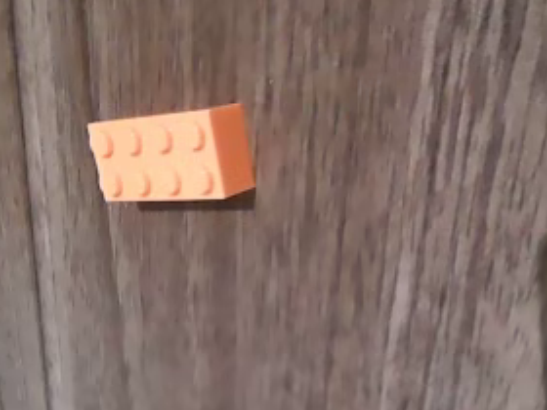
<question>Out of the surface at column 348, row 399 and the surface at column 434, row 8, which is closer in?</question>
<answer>The surface at column 434, row 8.</answer>
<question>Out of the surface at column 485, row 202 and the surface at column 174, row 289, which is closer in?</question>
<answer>The surface at column 485, row 202.</answer>
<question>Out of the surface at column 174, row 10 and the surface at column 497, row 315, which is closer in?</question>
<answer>The surface at column 497, row 315.</answer>
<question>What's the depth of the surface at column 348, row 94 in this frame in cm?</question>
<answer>12.8 centimeters.</answer>
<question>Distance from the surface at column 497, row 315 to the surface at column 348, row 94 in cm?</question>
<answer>4.8 centimeters.</answer>
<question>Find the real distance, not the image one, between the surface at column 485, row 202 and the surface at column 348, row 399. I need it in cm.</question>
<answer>5.3 centimeters.</answer>
